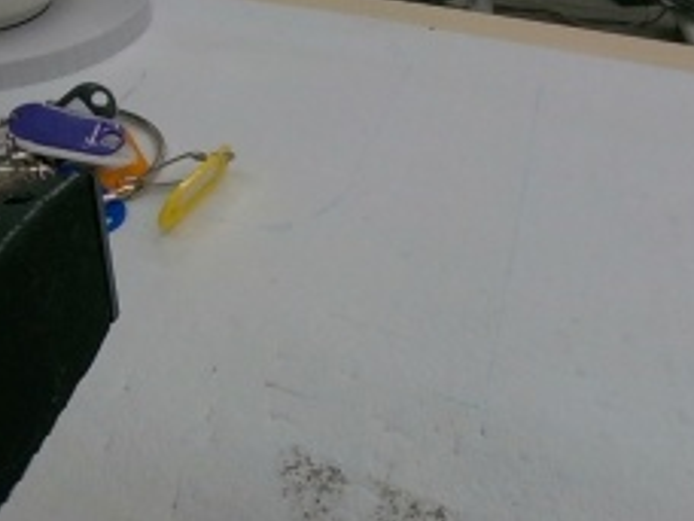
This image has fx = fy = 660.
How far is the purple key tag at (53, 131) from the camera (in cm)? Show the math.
True span: about 4.9 cm
Edge pixels: (9, 120), (130, 150)
Span in pixels = sqrt((130 - 9)^2 + (150 - 120)^2) = 125 px
Depth = focal length * true span / span in pixels = 660 * 4.9 / 125 = 25.9 cm
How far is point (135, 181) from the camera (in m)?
0.273
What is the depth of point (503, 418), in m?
0.194
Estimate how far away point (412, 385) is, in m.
0.203
